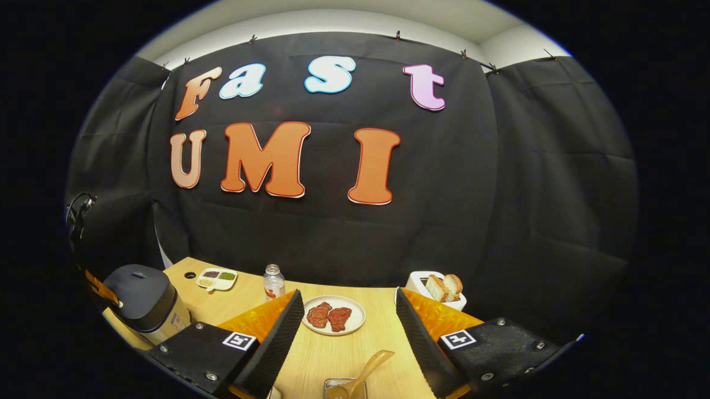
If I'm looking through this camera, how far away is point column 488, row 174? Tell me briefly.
From the viewpoint of this photo, point column 488, row 174 is 694 mm away.
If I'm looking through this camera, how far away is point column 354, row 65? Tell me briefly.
From the viewpoint of this photo, point column 354, row 65 is 597 mm away.
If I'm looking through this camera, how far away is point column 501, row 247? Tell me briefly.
From the viewpoint of this photo, point column 501, row 247 is 591 mm away.
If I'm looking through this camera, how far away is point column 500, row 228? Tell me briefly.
From the viewpoint of this photo, point column 500, row 228 is 620 mm away.
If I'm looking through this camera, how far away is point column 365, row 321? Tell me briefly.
From the viewpoint of this photo, point column 365, row 321 is 486 mm away.
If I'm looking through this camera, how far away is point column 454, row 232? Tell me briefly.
From the viewpoint of this photo, point column 454, row 232 is 730 mm away.
